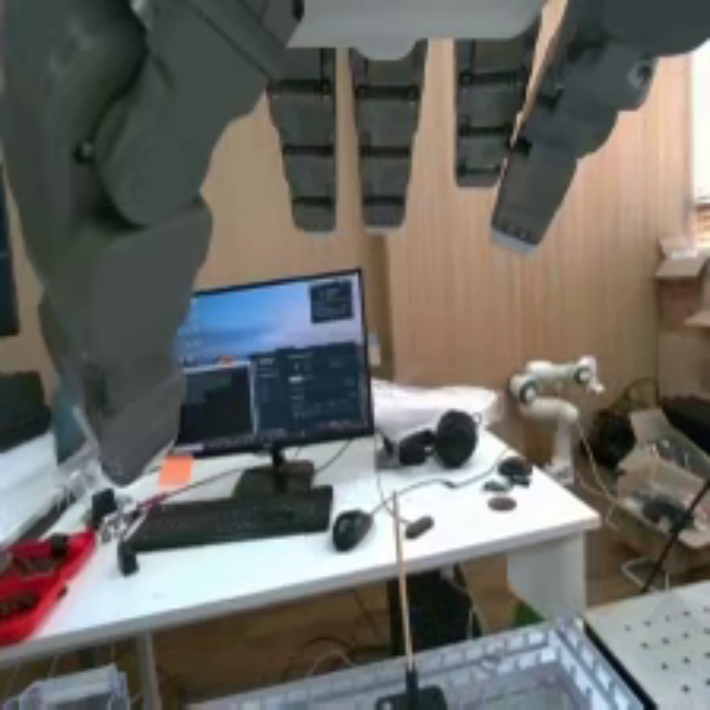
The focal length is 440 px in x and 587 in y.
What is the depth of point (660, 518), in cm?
187.3
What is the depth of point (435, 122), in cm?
258.0
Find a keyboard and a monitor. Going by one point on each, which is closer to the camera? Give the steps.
Keyboard: at (172, 527), depth ≈ 95.4 cm
Monitor: at (274, 366), depth ≈ 111.9 cm
Comparison: 95.4 < 111.9
Closer to the camera: keyboard
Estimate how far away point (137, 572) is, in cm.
84.8
